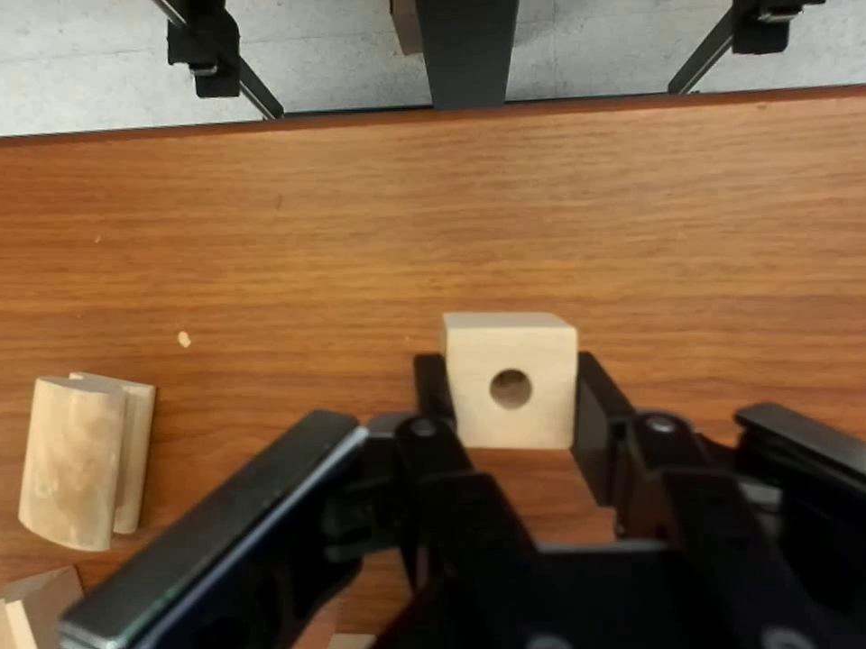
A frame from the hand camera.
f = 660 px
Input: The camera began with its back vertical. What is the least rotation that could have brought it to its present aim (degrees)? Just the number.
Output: 86
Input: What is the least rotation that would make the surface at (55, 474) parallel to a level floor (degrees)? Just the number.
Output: 2
